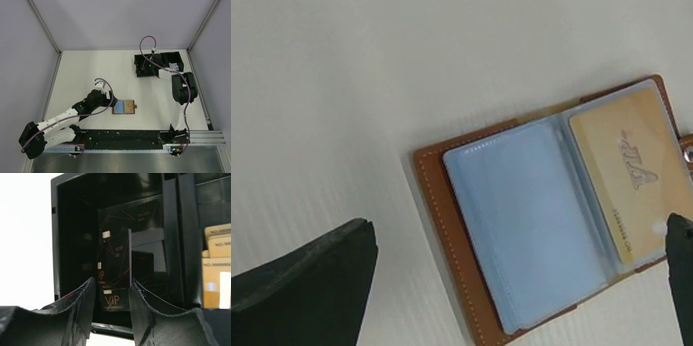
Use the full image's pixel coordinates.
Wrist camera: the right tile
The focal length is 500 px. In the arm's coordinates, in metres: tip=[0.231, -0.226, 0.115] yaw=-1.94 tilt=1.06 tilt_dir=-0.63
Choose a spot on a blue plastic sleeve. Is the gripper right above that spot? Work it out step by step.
Blue plastic sleeve: pixel (523, 229)
Going straight down, the gripper lands at: (439, 231)
Gap right in the image ≈ 0.041 m
Gap up in the image ≈ 0.001 m
Image right, in the arm's axes = (cos(yaw), sin(yaw)) = (cos(-1.94), sin(-1.94)) = (-0.361, -0.933)
Image up, in the arm's axes = (-sin(yaw), cos(yaw)) = (0.933, -0.361)
Move = gap right × image right + gap up × image up = 0.041 × (-0.361, -0.933) + 0.001 × (0.933, -0.361) = (-0.014, -0.039) m
Target = tip + move = (0.231, -0.226) + (-0.014, -0.039) = (0.217, -0.265) m
Distance to move = √((-0.014)² + (-0.039)²) = 0.041 m
Lined up (within 0.02 m)? 0.041 ≥ 0.02, so no
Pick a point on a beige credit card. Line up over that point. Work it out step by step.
Beige credit card: pixel (629, 165)
Going straight down, the gripper lands at: (439, 231)
Gap right in the image ≈ 0.104 m
Gap up in the image ≈ 0.035 m
Image right, in the arm's axes = (cos(yaw), sin(yaw)) = (cos(-1.94), sin(-1.94)) = (-0.361, -0.933)
Image up, in the arm's axes = (-sin(yaw), cos(yaw)) = (0.933, -0.361)
Move = gap right × image right + gap up × image up = 0.104 × (-0.361, -0.933) + 0.035 × (0.933, -0.361) = (-0.005, -0.110) m
Target = tip + move = (0.231, -0.226) + (-0.005, -0.110) = (0.226, -0.336) m
Distance to move = √((-0.005)² + (-0.110)²) = 0.110 m
Lined up before moving (within 0.02 m)? 0.110 ≥ 0.02, so no
